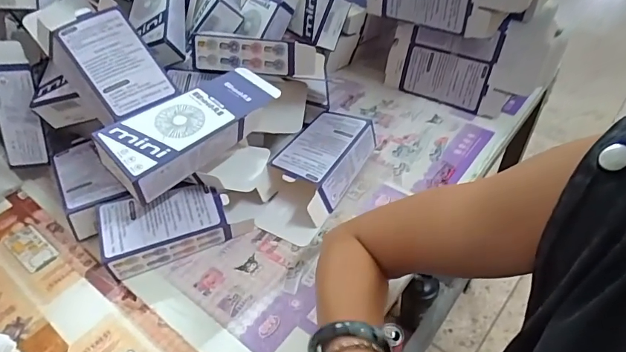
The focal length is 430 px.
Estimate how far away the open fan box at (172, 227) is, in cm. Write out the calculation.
Edge pixels: (101, 247), (223, 210)
Actual size ≈ 14.6 cm
Apparent size = √((223 − 101)² + (247 − 210)²) = 127 px
Distance from the camera = focal length × actual size / apparent size = 430 × 14.6 / 127 = 49.4 cm
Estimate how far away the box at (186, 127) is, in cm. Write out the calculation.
Edge pixels: (112, 174), (259, 76)
Actual size ≈ 19.6 cm
Apparent size = √((259 − 112)² + (174 − 76)²) = 177 px
Distance from the camera = focal length × actual size / apparent size = 430 × 19.6 / 177 = 47.6 cm
